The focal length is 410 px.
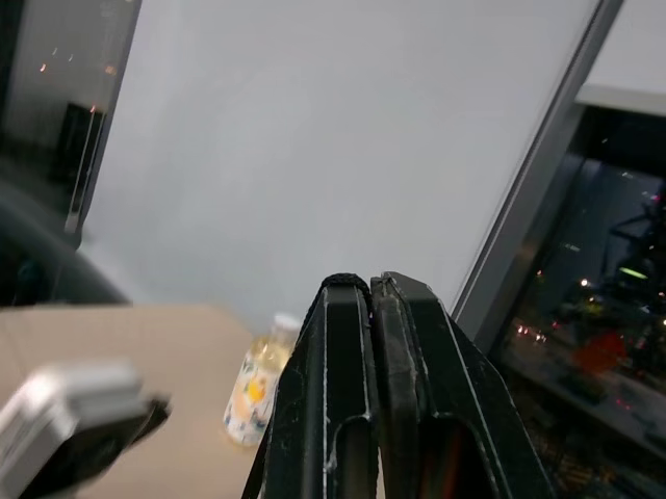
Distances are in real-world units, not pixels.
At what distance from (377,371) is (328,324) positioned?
11mm

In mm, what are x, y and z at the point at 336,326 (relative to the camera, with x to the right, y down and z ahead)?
(2, 13, 68)

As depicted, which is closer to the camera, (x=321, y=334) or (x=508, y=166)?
(x=321, y=334)

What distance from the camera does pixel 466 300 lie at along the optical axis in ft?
1.97

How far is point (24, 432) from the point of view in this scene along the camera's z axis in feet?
0.47

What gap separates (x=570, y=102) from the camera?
0.54 meters

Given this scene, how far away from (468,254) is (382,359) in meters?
0.58

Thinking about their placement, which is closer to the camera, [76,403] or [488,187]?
[76,403]

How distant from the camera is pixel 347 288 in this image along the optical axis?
0.262ft

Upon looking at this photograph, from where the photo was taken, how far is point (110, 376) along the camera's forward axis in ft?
0.54

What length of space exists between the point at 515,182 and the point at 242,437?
485 mm

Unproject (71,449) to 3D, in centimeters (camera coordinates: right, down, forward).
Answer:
(-9.3, 7.3, 14.7)

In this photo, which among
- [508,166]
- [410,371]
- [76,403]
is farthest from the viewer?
[508,166]

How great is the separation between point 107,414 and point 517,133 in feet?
1.91

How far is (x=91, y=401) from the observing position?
15.2 centimetres

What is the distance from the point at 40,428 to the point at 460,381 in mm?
150

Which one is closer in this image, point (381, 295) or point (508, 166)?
point (381, 295)

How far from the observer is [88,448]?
154mm

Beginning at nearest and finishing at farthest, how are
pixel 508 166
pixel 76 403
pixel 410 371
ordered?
pixel 410 371 < pixel 76 403 < pixel 508 166

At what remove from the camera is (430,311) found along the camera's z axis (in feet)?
0.24

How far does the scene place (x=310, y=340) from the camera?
6.8 cm

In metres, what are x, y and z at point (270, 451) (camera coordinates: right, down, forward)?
(-0.008, 0.028, 0.057)

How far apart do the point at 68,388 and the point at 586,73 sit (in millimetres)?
638
